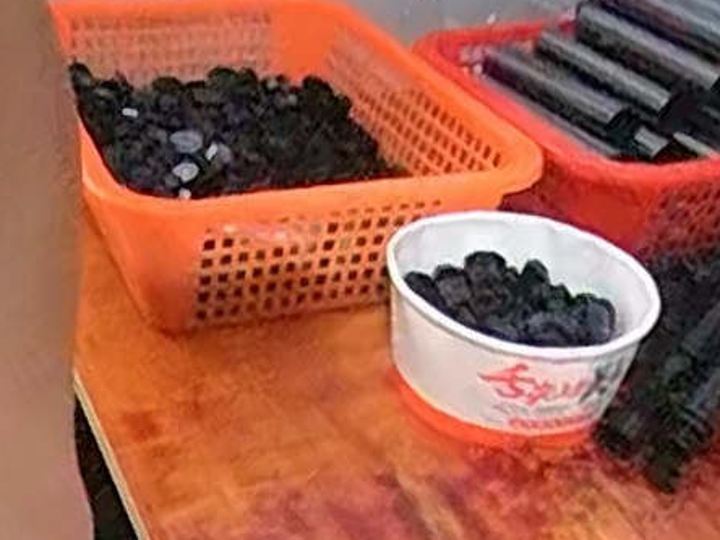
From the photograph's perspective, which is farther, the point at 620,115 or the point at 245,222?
the point at 620,115

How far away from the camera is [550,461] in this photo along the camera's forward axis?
0.525 metres

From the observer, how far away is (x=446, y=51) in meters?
0.887

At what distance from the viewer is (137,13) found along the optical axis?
0.824 m

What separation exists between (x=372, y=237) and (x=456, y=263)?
5.0 cm

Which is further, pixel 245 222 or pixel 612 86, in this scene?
pixel 612 86

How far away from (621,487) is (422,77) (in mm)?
313

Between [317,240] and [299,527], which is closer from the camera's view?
[299,527]

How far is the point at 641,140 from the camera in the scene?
2.366 feet

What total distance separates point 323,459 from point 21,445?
260mm

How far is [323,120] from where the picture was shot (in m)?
0.801

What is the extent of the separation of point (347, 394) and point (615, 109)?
31.0 centimetres

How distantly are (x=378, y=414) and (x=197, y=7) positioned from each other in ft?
1.382

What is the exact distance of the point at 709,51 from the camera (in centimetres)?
71.7

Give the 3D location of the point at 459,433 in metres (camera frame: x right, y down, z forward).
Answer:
(0.047, 0.078, 0.535)

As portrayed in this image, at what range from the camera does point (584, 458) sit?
0.530 metres

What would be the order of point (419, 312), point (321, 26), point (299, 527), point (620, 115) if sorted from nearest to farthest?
point (299, 527) → point (419, 312) → point (620, 115) → point (321, 26)

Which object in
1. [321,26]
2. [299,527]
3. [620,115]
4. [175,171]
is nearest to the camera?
[299,527]

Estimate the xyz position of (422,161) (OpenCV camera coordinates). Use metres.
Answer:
(0.040, -0.070, 0.718)

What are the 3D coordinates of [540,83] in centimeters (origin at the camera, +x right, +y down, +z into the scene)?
(13.2, -13.7, 82.3)

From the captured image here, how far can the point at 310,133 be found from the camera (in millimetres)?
793

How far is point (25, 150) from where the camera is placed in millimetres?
339

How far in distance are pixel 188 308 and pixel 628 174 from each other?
241 millimetres
